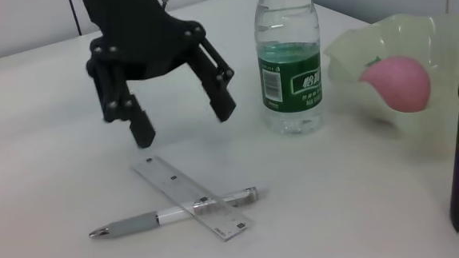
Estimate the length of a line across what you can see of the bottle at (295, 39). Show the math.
Physical size ≈ 5.7 cm
Opposite edges: (256, 41), (319, 38)
Apparent size = √((319 - 256)² + (41 - 38)²) = 63 px
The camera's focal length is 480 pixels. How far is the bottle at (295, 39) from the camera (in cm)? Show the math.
Distance = focal length · physical size / apparent size = 480 · 5.7 / 63 = 43.4 cm
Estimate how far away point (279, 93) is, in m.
0.451
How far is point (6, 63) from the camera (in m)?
0.771
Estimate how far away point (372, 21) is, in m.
0.731
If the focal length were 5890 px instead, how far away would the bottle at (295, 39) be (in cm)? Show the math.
Distance = focal length · physical size / apparent size = 5890 · 5.7 / 63 = 532.9 cm
